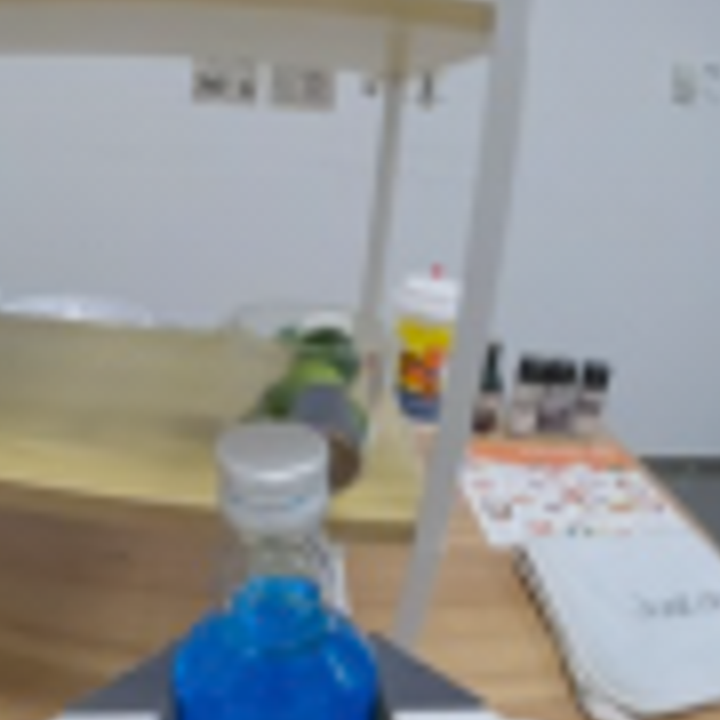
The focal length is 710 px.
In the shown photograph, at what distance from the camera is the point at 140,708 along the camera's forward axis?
0.319 ft

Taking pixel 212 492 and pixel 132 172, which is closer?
pixel 212 492

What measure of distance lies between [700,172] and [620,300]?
52.8cm

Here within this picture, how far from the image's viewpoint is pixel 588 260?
2165mm

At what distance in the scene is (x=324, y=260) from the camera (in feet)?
6.785

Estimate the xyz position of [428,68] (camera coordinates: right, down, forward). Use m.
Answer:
(0.034, -0.131, 0.298)

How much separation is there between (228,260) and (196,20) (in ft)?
6.111

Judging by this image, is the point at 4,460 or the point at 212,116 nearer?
the point at 4,460

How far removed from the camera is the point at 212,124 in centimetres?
190.2

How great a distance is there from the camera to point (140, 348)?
36.7cm

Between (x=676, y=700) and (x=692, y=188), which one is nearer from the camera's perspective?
(x=676, y=700)

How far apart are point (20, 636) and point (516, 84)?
0.371 metres

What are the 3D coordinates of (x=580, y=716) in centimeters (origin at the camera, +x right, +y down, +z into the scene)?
(13.3, 20.5, 35.1)

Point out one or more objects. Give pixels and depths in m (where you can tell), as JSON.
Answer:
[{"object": "white booklet", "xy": [652, 620], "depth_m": 0.413}, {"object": "two-level wooden shelf", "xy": [44, 12]}]

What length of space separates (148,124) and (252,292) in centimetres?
59.2

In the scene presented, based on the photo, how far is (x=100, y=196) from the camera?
1930mm

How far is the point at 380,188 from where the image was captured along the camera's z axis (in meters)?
0.392

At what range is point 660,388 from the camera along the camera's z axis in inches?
92.68
